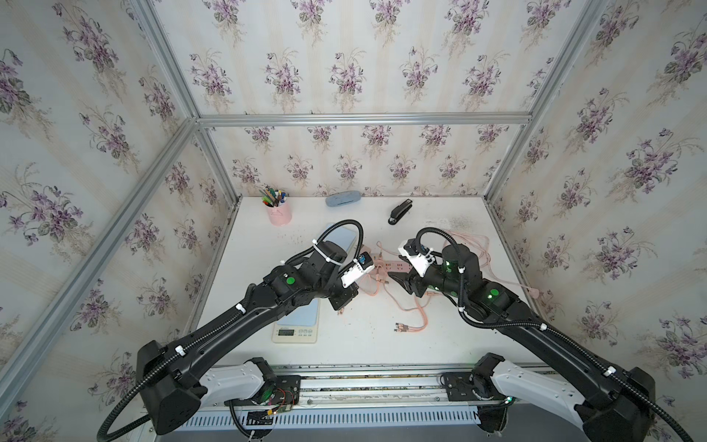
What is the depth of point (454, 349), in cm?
82.6
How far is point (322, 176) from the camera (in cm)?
118.3
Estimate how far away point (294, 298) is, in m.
0.492
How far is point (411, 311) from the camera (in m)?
0.887
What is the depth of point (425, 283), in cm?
64.3
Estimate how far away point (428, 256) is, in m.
0.607
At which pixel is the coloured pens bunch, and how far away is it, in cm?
(273, 198), 107.5 cm
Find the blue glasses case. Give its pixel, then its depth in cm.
(343, 197), 118.1 cm
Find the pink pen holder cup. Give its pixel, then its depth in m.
(281, 215), 1.055 m
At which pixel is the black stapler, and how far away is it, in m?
(397, 213), 1.104 m
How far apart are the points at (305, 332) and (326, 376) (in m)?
0.136
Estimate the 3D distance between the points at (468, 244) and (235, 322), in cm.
89.8
